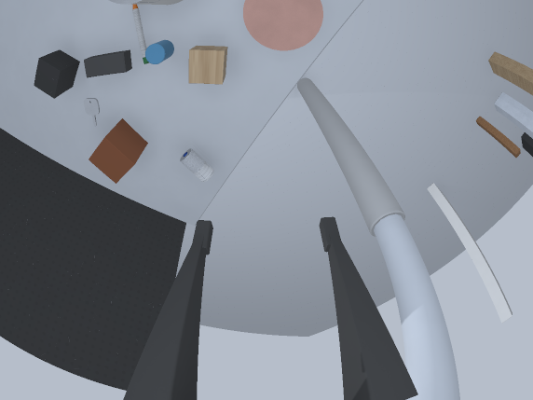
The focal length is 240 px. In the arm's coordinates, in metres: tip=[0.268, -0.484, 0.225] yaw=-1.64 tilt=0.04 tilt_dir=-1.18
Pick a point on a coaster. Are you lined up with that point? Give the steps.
Coaster: pixel (282, 13)
Where the gripper would land: (256, 94)
Offset right in the picture: about 0.035 m
Offset up in the picture: about 0.107 m
Picture right, in the arm's axes = (cos(yaw), sin(yaw)) = (cos(-1.64), sin(-1.64)) = (-0.069, -0.998)
Picture up, in the arm's axes = (-sin(yaw), cos(yaw)) = (0.998, -0.069)
Move = offset right * picture right + offset up * picture up = 0.035 * (-0.069, -0.998) + 0.107 * (0.998, -0.069) = (0.104, -0.042) m
New position = tip + move = (0.268, -0.484) + (0.104, -0.042) = (0.372, -0.526) m
Length of the move = sqrt(0.104^2 + (-0.042)^2) = 0.112 m
Lined up (within 0.02 m)? 0.112 >= 0.02, so no
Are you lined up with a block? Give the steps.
Block: pixel (208, 64)
Where the gripper would land: (256, 94)
Offset right in the picture: about -0.052 m
Offset up in the picture: about 0.054 m
Picture right, in the arm's axes = (cos(yaw), sin(yaw)) = (cos(-1.64), sin(-1.64)) = (-0.069, -0.998)
Picture up, in the arm's axes = (-sin(yaw), cos(yaw)) = (0.998, -0.069)
Move = offset right * picture right + offset up * picture up = -0.052 * (-0.069, -0.998) + 0.054 * (0.998, -0.069) = (0.057, 0.048) m
New position = tip + move = (0.268, -0.484) + (0.057, 0.048) = (0.325, -0.436) m
Length of the move = sqrt(0.057^2 + 0.048^2) = 0.075 m
Lined up (within 0.02 m)? 0.075 >= 0.02, so no
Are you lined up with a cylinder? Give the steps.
Cylinder: pixel (159, 51)
Where the gripper would land: (256, 94)
Offset right in the picture: about -0.105 m
Offset up in the picture: about 0.076 m
Picture right, in the arm's axes = (cos(yaw), sin(yaw)) = (cos(-1.64), sin(-1.64)) = (-0.069, -0.998)
Picture up, in the arm's axes = (-sin(yaw), cos(yaw)) = (0.998, -0.069)
Move = offset right * picture right + offset up * picture up = -0.105 * (-0.069, -0.998) + 0.076 * (0.998, -0.069) = (0.083, 0.100) m
New position = tip + move = (0.268, -0.484) + (0.083, 0.100) = (0.351, -0.384) m
Length of the move = sqrt(0.083^2 + 0.100^2) = 0.130 m
Lined up (within 0.02 m)? 0.130 >= 0.02, so no
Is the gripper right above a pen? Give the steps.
Pen: pixel (140, 32)
Where the gripper would land: (256, 94)
Offset right in the picture: about -0.139 m
Offset up in the picture: about 0.104 m
Picture right, in the arm's axes = (cos(yaw), sin(yaw)) = (cos(-1.64), sin(-1.64)) = (-0.069, -0.998)
Picture up, in the arm's axes = (-sin(yaw), cos(yaw)) = (0.998, -0.069)
Move = offset right * picture right + offset up * picture up = -0.139 * (-0.069, -0.998) + 0.104 * (0.998, -0.069) = (0.113, 0.132) m
New position = tip + move = (0.268, -0.484) + (0.113, 0.132) = (0.381, -0.352) m
Length of the move = sqrt(0.113^2 + 0.132^2) = 0.174 m
Lined up (within 0.02 m)? 0.174 >= 0.02, so no
